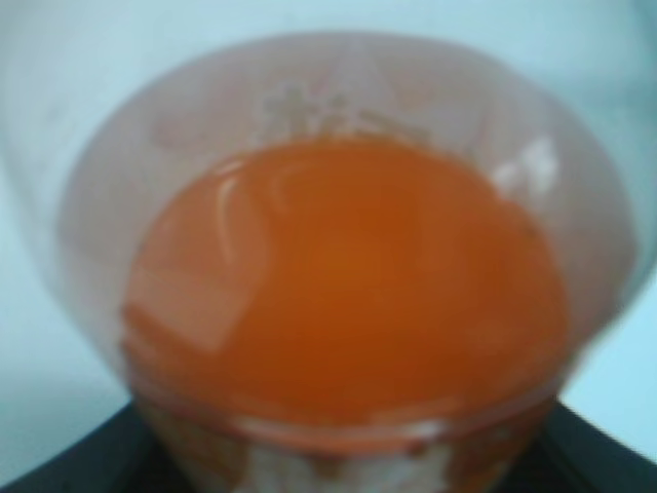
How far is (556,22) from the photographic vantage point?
0.417 m

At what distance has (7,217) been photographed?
0.268 m

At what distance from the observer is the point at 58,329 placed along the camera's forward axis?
22.2cm

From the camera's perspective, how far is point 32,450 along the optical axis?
18.8 centimetres

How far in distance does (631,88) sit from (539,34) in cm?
8.8

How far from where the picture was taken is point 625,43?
0.395 m

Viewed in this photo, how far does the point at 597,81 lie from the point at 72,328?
14.37 inches

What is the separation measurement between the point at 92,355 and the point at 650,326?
0.243 meters

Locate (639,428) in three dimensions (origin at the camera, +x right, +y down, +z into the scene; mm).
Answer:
(119, 76, 195)

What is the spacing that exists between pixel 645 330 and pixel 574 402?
52 mm

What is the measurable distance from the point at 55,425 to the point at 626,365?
0.230 m

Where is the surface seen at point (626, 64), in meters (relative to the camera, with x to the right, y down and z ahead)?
(0.219, -0.122, 0.374)

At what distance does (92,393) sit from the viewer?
0.202 meters

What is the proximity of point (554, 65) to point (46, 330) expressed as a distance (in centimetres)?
36.6

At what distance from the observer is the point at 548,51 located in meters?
0.386

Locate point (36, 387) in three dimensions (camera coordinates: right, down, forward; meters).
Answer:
(-0.117, 0.063, 0.204)

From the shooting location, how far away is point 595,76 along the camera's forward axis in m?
0.363

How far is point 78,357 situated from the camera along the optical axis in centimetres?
21.2
